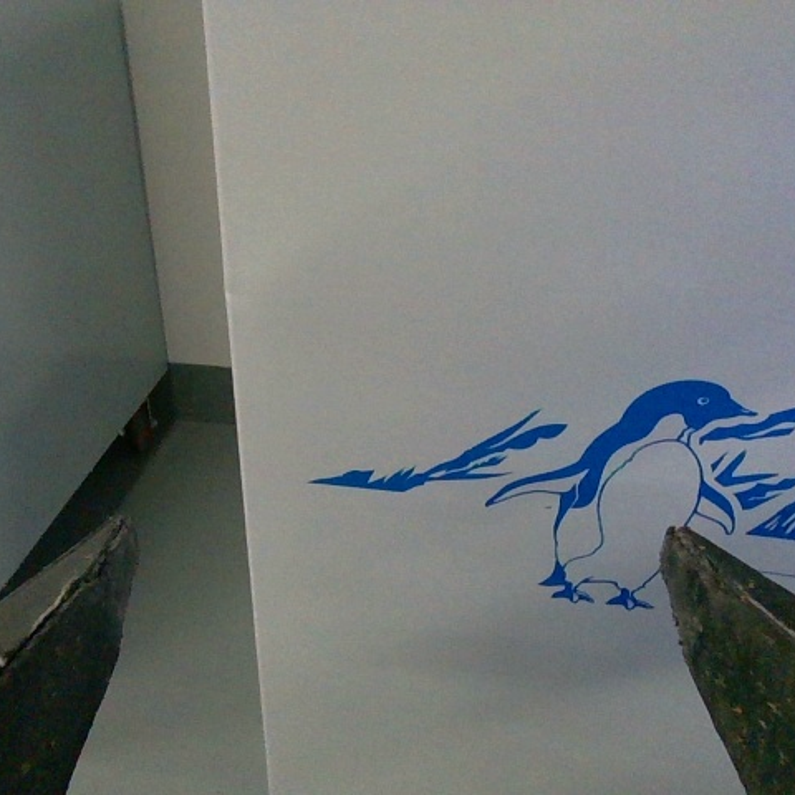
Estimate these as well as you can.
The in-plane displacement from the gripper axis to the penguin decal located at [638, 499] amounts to 128mm to the right and 117mm down.
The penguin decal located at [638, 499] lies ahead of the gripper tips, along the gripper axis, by 161mm.
